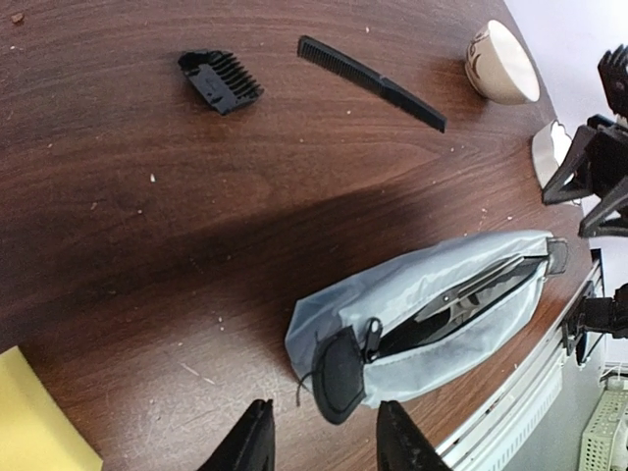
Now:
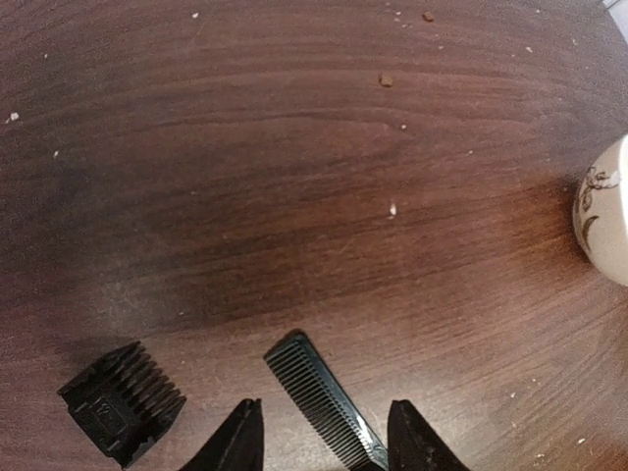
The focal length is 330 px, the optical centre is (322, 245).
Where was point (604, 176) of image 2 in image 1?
[481, 34]
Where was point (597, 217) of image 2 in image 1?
[479, 55]
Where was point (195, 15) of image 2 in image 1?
out of view
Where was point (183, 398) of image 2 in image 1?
[263, 89]
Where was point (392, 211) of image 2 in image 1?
[367, 30]
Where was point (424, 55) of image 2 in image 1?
out of view
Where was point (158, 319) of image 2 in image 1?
[246, 45]
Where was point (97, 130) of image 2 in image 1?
out of view
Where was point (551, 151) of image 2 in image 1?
[448, 35]
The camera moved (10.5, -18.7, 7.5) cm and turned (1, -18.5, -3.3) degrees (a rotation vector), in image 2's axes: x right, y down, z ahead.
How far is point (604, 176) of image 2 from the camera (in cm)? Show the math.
Match in image 1: (481, 34)
Lens distortion: too large to triangulate
Depth: about 15.9 cm
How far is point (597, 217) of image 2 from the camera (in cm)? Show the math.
Match in image 1: (479, 55)
Lens distortion: too large to triangulate
Depth: about 16.8 cm
